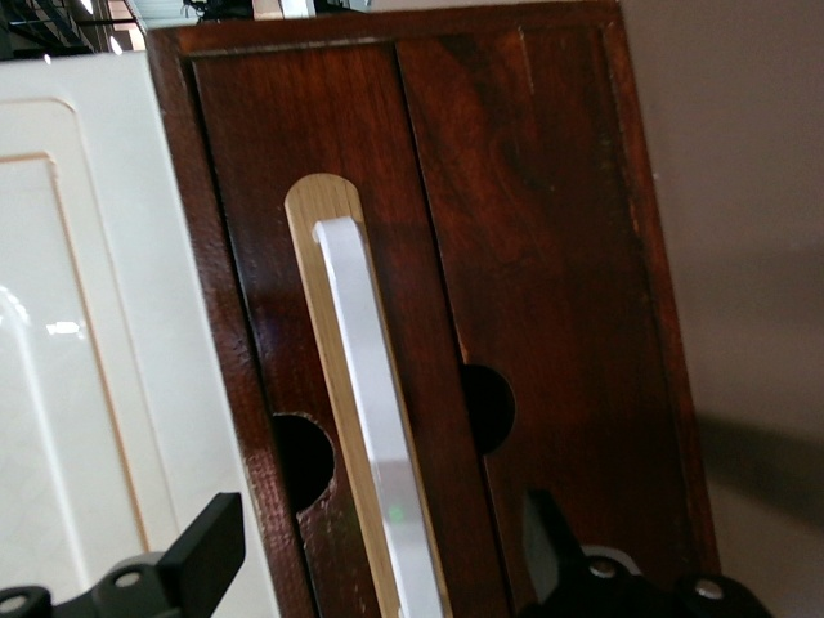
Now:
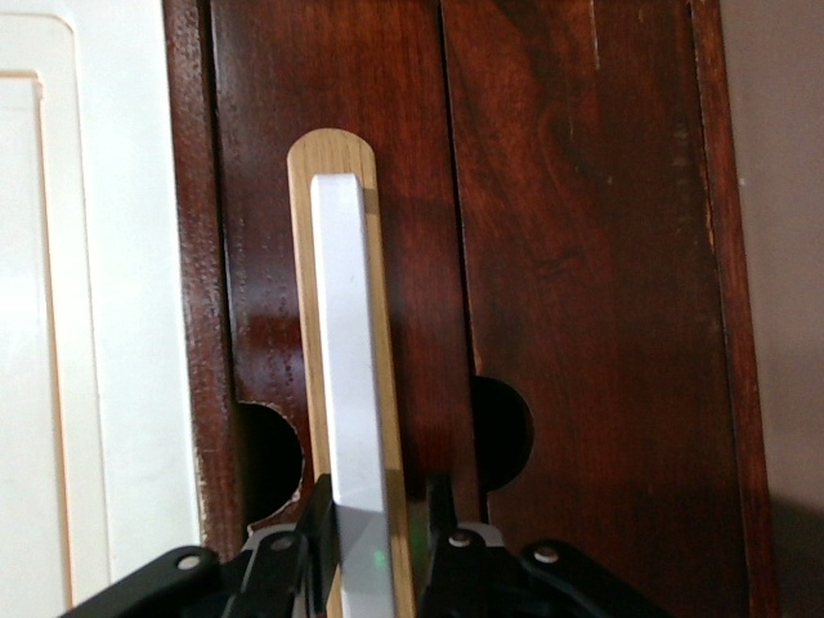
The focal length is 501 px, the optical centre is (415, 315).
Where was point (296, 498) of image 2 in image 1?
[333, 485]
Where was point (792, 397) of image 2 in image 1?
[706, 345]
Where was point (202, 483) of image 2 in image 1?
[254, 486]
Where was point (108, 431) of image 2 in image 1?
[167, 456]
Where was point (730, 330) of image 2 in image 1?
[657, 297]
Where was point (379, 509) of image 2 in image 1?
[409, 483]
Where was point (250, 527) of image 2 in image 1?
[298, 515]
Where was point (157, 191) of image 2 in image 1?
[174, 246]
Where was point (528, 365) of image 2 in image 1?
[504, 348]
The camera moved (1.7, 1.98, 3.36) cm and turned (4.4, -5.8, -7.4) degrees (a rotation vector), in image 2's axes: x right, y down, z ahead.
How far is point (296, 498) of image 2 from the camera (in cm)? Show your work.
Match in image 1: (333, 485)
Lens distortion: small
Without the rotation = (333, 485) rotated by (-4.4, 5.8, 7.4) degrees = (359, 517)
Parallax in x = 359 − 296 = 63 px
Pixels from centre = 359 − 415 = -56 px
Depth = (focal length × move right − pixels from centre × move ahead) ÷ parallax = (501 × 1.7 − (-56) × 3.36) ÷ 63 = (851.7 − (-188.16)) ÷ 63 = 1039.86 ÷ 63 = 16.5 cm
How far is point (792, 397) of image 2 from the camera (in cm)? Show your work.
Match in image 1: (706, 345)
Lens distortion: small
Without the rotation = (706, 345) rotated by (-4.4, 5.8, 7.4) degrees = (772, 431)
Parallax in y = 431 − 397 = 34 px
Pixels from centre = 431 − 315 = 116 px
Depth = (focal length × move down − pixels from centre × move ahead) ÷ parallax = (501 × 1.98 − 116 × 3.36) ÷ 34 = (991.98 − 389.76) ÷ 34 = 602.22 ÷ 34 = 17.7 cm
